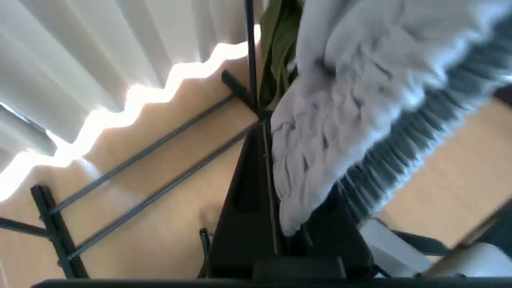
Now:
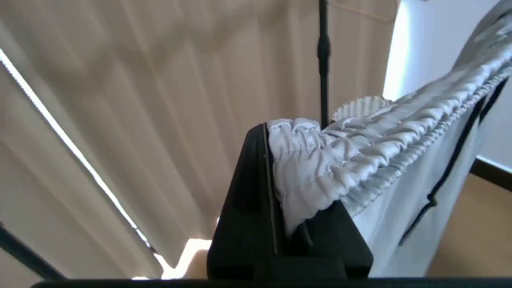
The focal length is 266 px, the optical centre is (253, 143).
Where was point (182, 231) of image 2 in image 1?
[77, 102]
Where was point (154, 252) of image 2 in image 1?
[39, 127]
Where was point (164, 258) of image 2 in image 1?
[54, 133]
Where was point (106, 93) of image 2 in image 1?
out of view
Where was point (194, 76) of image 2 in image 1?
out of view
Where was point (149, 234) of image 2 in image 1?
[16, 101]
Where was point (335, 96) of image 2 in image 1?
out of view
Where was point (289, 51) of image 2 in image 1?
out of view
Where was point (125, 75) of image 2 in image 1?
out of view
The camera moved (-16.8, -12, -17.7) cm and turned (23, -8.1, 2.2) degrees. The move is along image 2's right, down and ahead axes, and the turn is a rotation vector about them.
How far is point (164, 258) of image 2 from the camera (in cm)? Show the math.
Match in image 1: (54, 133)
Lens distortion: small
Without the rotation = (54, 133) rotated by (-23, 8.1, -2.2) degrees = (98, 247)
Shift in x = 98 − 164 = -66 px
Pixels from centre = 98 − 253 = -155 px
Depth = (focal length × move right − pixels from centre × move ahead) ÷ shift = (266 × (-16.8) − (-155) × (-17.7)) ÷ (-66) = (-4468.8 − 2743.5) ÷ (-66) = -7212.3 ÷ (-66) = 109.3 cm
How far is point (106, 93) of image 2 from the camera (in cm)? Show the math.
Match in image 1: out of view, so can't triangulate
Depth by eye ≈ 72.5 cm
